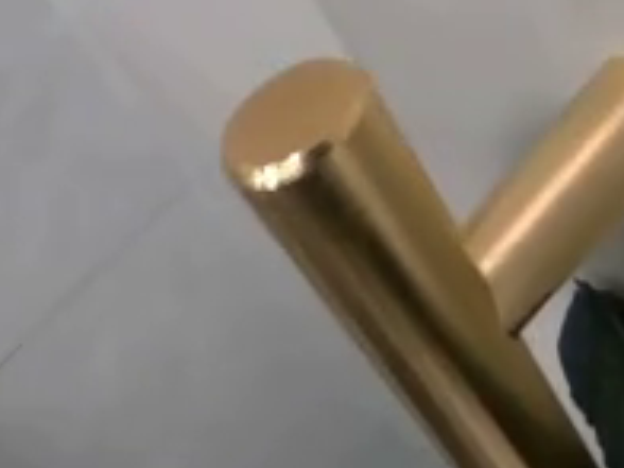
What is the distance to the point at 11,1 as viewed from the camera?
478mm

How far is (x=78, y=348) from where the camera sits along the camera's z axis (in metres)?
0.572

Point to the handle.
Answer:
(450, 390)

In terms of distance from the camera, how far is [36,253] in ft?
1.758

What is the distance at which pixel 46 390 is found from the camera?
575 mm

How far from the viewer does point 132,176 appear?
542mm
